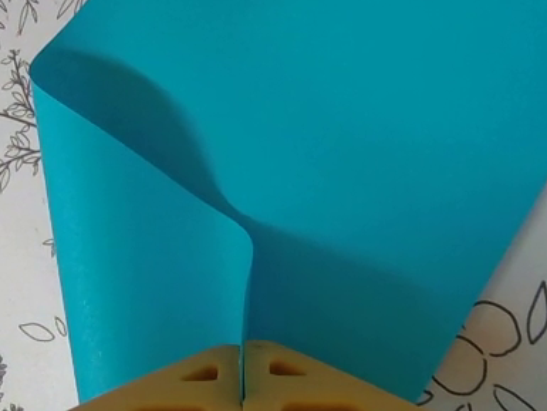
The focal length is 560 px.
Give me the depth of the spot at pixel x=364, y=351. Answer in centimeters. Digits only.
9.8
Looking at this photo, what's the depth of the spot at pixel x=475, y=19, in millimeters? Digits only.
95
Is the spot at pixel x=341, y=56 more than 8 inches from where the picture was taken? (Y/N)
N.
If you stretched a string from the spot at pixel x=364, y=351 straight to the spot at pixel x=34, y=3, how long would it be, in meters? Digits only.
0.107
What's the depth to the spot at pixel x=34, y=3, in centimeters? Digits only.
12.7
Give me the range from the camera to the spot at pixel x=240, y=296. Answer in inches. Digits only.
4.1
